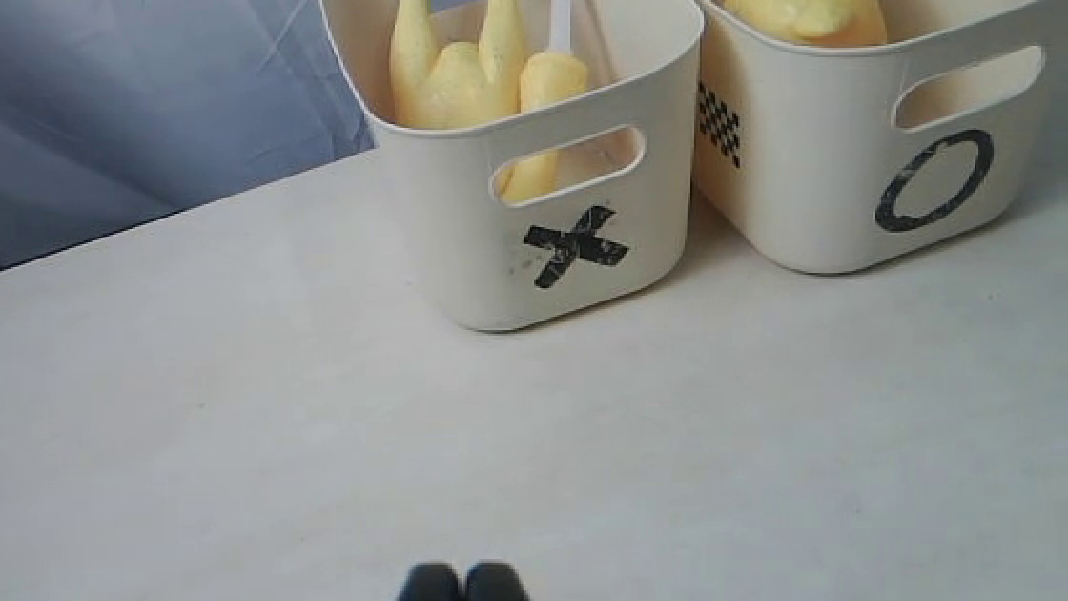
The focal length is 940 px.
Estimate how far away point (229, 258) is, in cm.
64.9
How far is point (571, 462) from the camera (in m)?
0.472
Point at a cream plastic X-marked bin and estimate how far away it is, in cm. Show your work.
Pixel: (502, 268)
Endpoints: (380, 146), (691, 146)
Size in pixels = 691 − 380 = 311 px
Physical size ≈ 16.1 cm
Distance from the camera = focal length × physical size ÷ size in pixels = 940 × 16.1 ÷ 311 = 48.7 cm
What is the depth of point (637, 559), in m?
0.427
